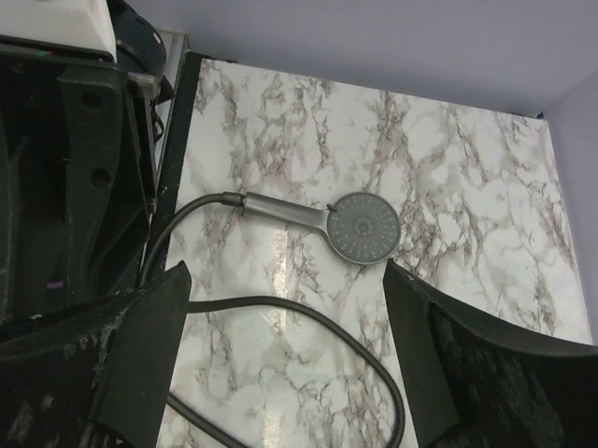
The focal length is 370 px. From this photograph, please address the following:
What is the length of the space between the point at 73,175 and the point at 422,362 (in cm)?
15.7

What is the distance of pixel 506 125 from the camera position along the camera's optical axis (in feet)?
2.404

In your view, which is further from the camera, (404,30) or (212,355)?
(404,30)

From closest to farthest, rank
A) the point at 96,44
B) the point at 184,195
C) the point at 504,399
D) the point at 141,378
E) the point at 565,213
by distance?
the point at 504,399 → the point at 141,378 → the point at 96,44 → the point at 184,195 → the point at 565,213

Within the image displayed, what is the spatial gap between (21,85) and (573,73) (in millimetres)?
850

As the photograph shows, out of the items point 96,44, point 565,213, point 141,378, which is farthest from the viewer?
point 565,213

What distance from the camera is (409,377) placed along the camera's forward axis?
11.7cm

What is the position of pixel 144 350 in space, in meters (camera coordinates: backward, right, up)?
(-0.105, -0.045, -0.036)

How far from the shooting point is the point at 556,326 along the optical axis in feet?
2.017

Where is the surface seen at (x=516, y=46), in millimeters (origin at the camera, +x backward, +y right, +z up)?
(-629, 373, 312)

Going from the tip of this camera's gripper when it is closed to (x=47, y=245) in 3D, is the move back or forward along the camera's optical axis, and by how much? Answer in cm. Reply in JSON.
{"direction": "forward", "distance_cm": 3.6}

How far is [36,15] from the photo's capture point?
5.71 inches

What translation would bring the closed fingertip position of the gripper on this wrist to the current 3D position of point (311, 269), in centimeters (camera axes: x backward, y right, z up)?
(-41.5, 2.2, -4.7)

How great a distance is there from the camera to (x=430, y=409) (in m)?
0.098

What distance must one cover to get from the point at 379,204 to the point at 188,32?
1.475 feet

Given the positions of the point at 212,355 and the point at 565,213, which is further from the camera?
the point at 565,213

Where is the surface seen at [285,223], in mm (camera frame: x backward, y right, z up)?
(-579, -25, 4)

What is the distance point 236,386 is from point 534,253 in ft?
1.826

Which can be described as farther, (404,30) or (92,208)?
(404,30)

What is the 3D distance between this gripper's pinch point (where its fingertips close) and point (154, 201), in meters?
0.114

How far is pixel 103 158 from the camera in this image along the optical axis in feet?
0.521

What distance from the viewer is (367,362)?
53.7cm

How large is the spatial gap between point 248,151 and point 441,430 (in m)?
0.557

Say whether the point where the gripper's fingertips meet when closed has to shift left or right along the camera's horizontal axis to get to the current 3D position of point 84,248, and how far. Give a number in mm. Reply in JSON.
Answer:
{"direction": "left", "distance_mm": 91}

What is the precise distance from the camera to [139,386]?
10.2 centimetres

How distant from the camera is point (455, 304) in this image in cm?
10.0

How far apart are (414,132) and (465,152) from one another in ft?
0.351
